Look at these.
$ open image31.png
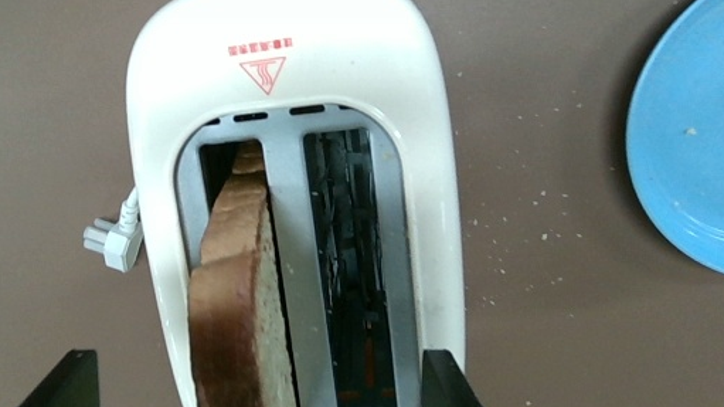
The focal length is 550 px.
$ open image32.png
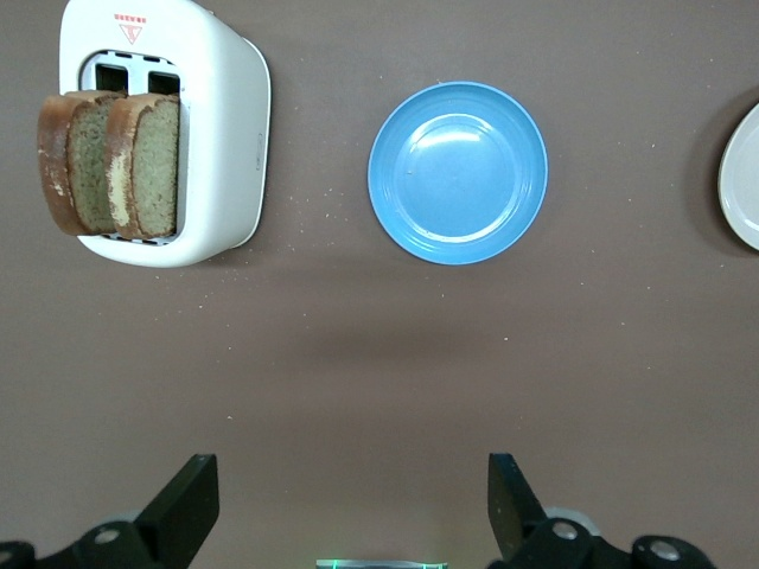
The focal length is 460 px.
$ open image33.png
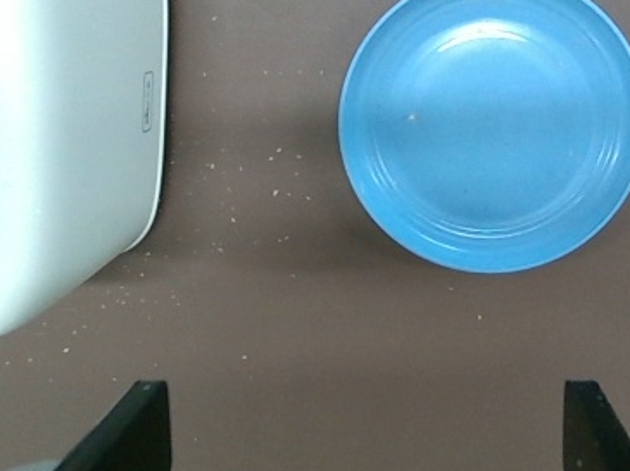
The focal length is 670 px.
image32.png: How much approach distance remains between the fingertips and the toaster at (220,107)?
It's 228 mm.
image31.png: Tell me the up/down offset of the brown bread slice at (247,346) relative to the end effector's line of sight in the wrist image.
Moving 9 mm up aligns it.
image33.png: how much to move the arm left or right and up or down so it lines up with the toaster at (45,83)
Translate 154 mm left and 77 mm up.
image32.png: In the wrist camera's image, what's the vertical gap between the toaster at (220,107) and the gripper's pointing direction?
Should be 193 mm up.
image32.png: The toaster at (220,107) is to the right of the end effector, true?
no
